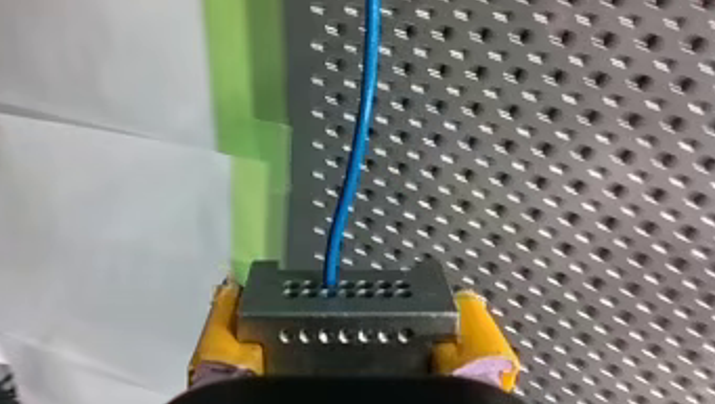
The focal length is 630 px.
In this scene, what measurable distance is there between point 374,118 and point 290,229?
0.100 m

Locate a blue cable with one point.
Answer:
(365, 107)

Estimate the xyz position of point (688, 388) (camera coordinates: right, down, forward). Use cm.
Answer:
(20.0, 11.3, 38.6)

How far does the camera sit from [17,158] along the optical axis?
0.474m

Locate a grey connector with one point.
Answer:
[342,312]

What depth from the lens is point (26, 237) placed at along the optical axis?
51.6cm

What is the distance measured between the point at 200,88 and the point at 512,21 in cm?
19.2

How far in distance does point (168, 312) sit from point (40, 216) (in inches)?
5.05

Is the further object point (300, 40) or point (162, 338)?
point (162, 338)

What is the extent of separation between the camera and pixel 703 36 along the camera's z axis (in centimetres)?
30.7

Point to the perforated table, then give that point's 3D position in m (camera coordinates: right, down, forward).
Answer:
(571, 160), at (0.116, -0.023, 0.348)

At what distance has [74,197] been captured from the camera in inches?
18.73

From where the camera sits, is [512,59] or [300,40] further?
[300,40]

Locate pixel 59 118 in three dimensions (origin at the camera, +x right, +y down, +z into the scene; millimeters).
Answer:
(-211, -59, 445)

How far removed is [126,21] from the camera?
39.4 centimetres

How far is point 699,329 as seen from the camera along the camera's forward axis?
1.220 feet

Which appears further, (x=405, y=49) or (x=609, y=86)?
(x=405, y=49)

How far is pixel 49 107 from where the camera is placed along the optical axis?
44.4 cm

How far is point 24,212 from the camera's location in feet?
1.648

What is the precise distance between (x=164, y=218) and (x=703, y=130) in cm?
34.3
